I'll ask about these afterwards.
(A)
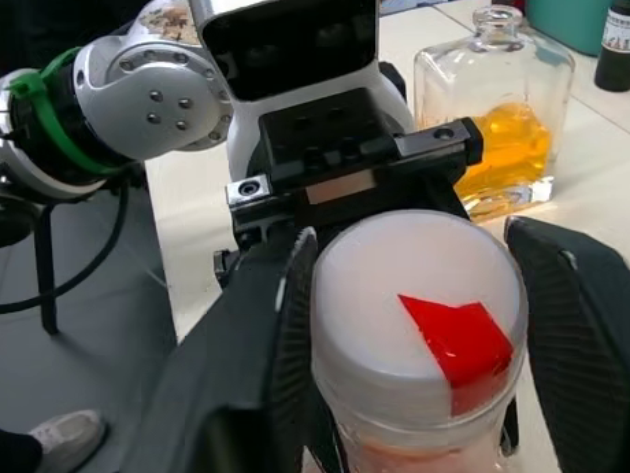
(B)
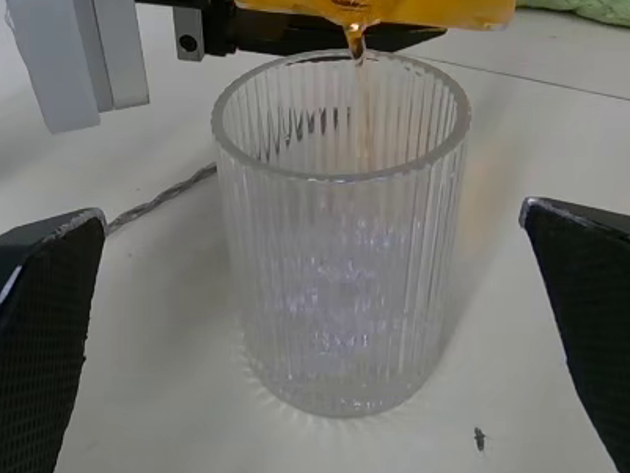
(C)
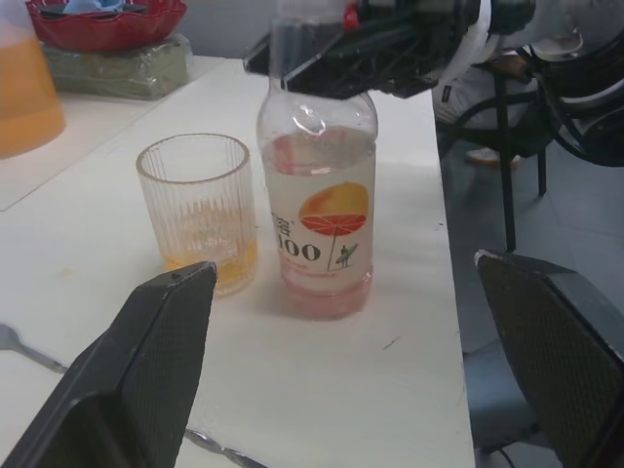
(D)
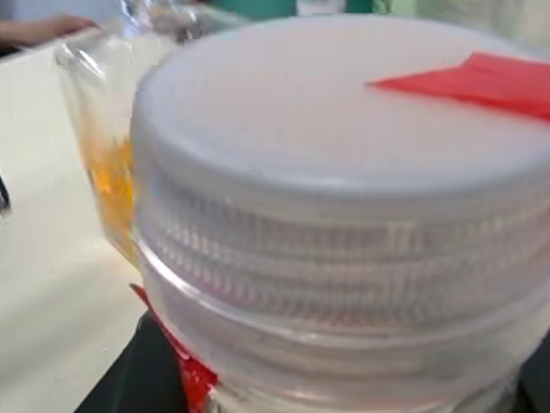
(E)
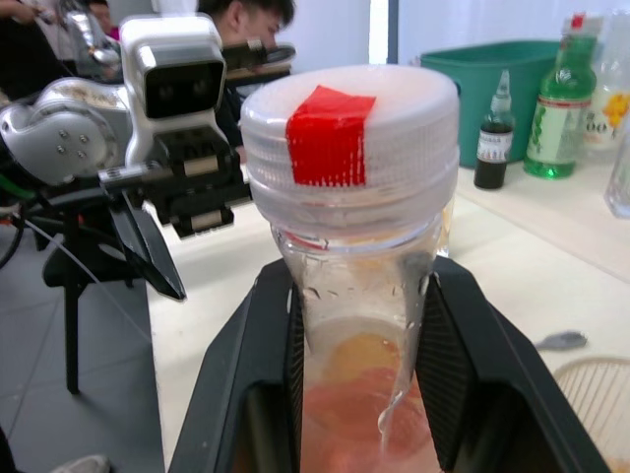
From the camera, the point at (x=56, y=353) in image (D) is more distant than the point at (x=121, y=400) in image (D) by 0.235 meters.
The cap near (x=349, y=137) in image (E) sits 0.056 meters from the camera.
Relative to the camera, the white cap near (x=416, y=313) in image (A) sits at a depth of 0.086 meters.
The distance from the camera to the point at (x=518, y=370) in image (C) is 0.082 meters.
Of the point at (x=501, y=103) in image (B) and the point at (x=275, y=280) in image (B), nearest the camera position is the point at (x=275, y=280) in image (B).
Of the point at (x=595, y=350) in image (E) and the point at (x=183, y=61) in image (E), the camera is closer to the point at (x=183, y=61) in image (E).
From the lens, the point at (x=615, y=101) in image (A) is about 0.472 meters away.
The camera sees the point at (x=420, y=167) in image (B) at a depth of 0.146 meters.
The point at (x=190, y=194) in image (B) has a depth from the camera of 0.284 meters.
